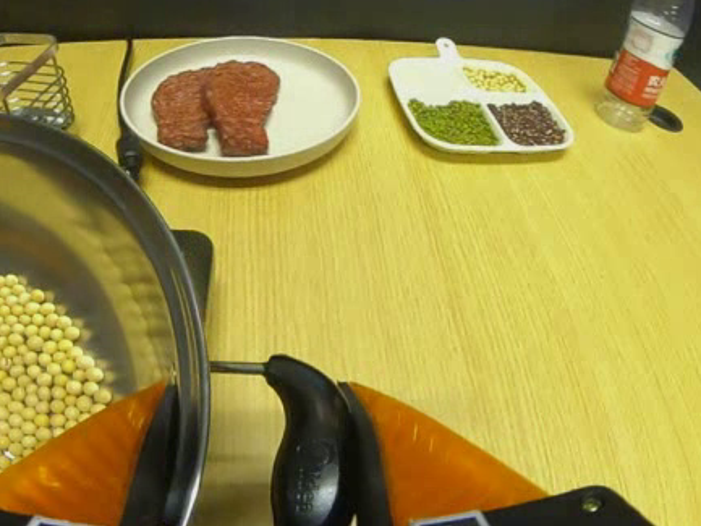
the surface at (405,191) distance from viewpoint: 15 inches
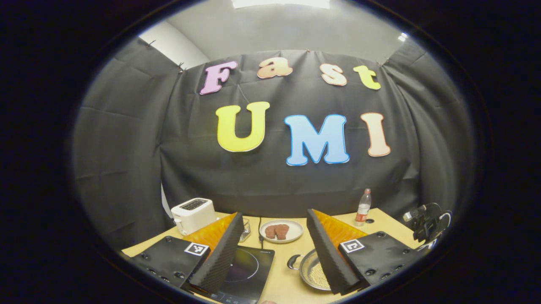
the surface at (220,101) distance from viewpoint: 32 inches
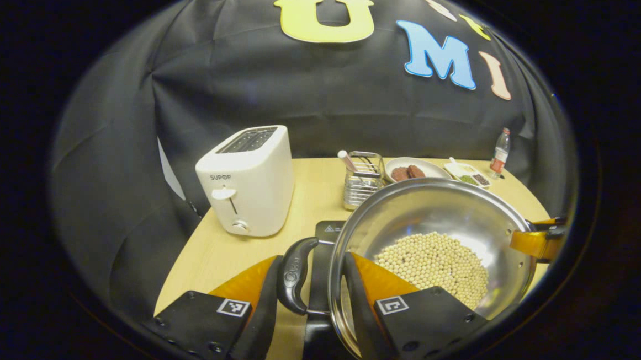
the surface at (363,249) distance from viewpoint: 7 inches
